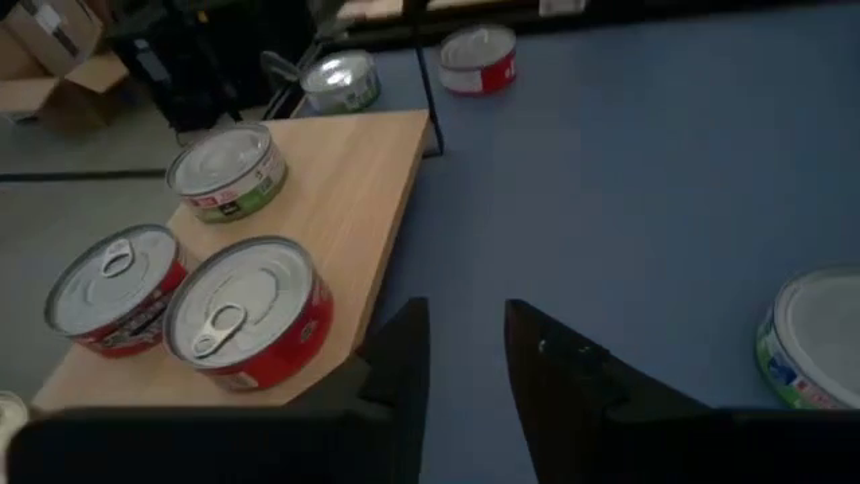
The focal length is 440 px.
Input: Pushing it toward the image centre, which direction does the silver-topped pull-tab tin near (117, 260) go: left or right?
Output: Right.
Input: Pulling the green-sided tin near (229, 172) toward the side edge of the photo it's closest to: left or right?
Output: Left.
